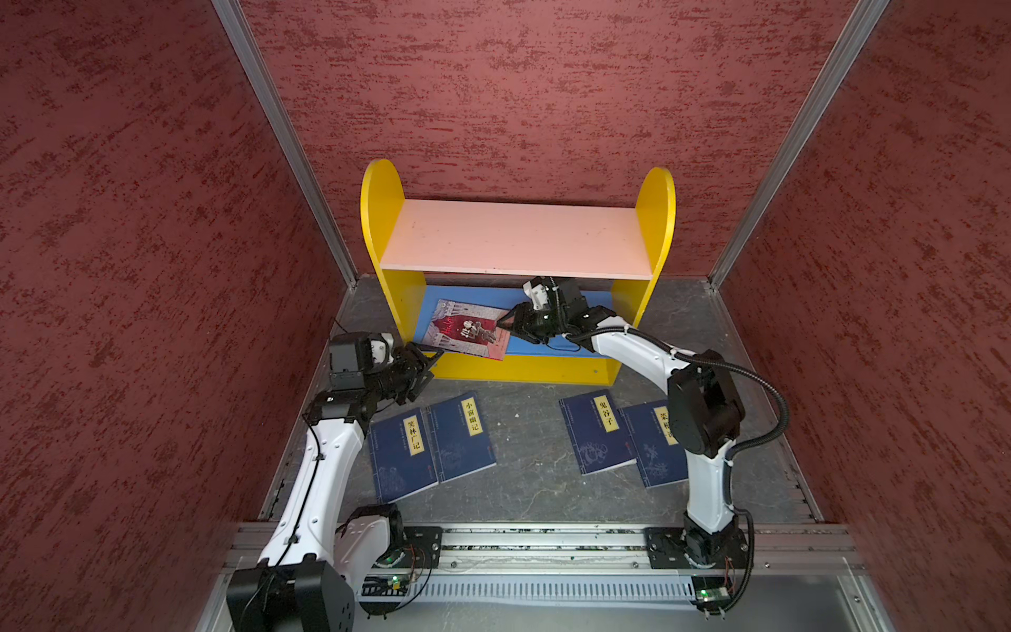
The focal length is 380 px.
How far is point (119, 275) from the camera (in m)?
0.54
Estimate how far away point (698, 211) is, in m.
1.08
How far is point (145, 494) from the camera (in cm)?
57.8
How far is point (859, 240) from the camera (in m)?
0.76
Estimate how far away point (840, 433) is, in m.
0.80
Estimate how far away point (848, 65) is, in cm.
77.5
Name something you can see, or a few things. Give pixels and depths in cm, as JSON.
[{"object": "aluminium base rail", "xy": [468, 546], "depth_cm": 76.7}]
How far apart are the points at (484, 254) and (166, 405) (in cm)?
57.0
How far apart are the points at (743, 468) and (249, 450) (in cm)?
108.2
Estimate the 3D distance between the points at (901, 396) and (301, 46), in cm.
131.4
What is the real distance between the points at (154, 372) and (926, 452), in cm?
124.6
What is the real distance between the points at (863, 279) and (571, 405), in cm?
64.9
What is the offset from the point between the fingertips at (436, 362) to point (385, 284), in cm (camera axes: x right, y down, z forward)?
-8.0, -15.7, -7.4
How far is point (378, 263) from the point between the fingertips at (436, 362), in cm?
23.6
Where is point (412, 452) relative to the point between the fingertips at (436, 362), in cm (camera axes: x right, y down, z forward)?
-6.9, 21.5, 7.2
